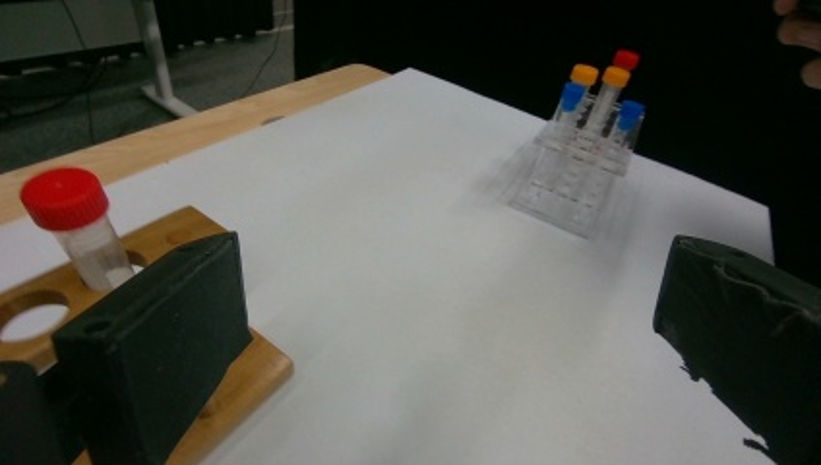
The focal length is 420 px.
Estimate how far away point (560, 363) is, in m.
0.272
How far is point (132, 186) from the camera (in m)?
0.337
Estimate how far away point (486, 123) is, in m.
0.536
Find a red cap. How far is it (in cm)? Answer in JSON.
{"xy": [64, 198], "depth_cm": 13.0}
